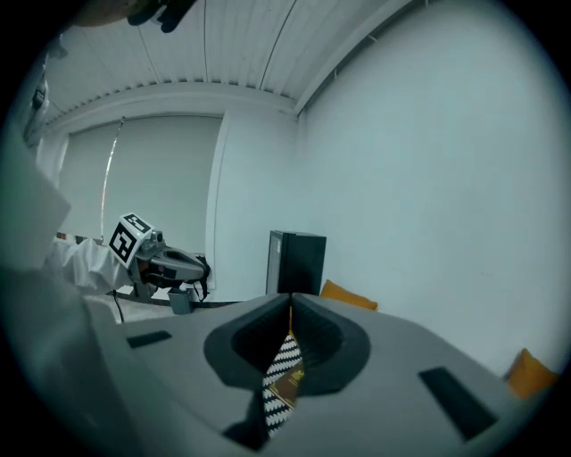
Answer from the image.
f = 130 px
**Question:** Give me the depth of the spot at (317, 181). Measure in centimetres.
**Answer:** ~128.0 cm

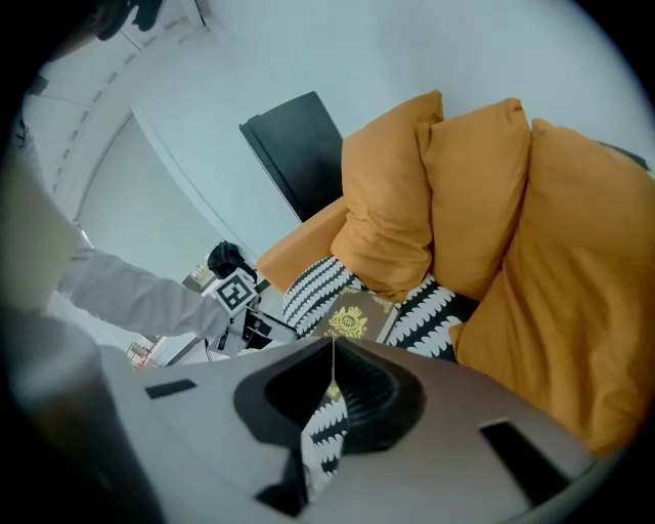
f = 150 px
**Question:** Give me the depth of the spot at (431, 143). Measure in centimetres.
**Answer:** ~20.9 cm

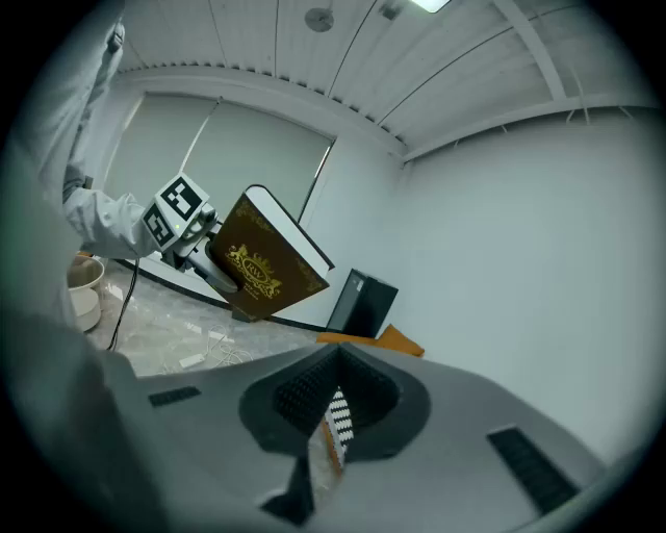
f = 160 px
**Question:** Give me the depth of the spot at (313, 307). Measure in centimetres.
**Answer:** ~196.3 cm

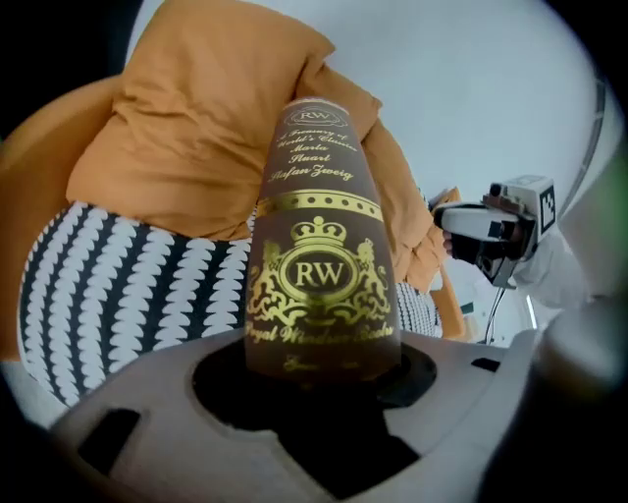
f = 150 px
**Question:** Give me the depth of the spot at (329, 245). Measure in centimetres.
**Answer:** ~7.9 cm

